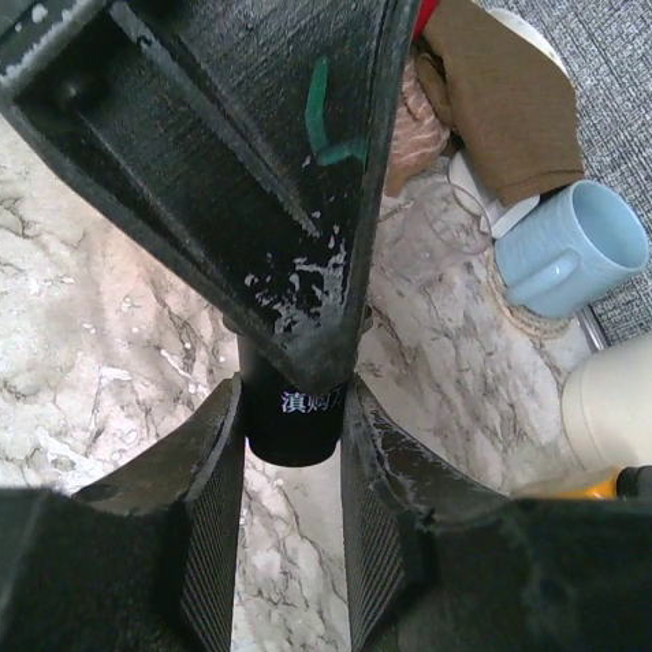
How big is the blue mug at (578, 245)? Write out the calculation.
Physical size ≈ 13.3 cm
Opposite edges: (506, 292), (632, 211)
Size in the image = √((632 - 506)² + (292 - 211)²) = 150 px
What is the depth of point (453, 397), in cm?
42.2
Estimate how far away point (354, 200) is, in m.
0.093
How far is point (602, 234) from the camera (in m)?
0.477
